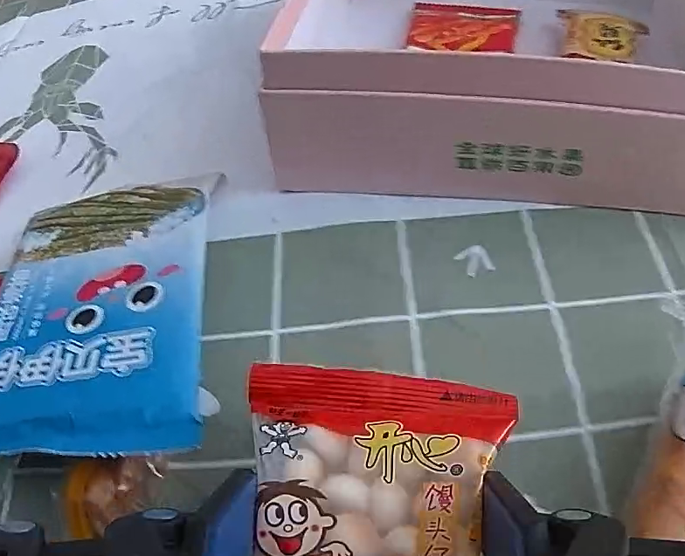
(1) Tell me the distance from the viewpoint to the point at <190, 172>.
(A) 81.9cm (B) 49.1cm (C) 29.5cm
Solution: C
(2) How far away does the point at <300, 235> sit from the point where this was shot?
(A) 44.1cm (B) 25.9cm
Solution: B
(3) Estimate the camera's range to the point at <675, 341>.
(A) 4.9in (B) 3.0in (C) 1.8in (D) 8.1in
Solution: D
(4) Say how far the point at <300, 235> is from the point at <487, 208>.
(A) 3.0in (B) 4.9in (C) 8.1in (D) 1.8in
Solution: A
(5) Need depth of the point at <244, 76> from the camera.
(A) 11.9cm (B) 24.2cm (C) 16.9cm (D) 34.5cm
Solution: D
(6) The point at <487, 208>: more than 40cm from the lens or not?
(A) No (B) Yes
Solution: A
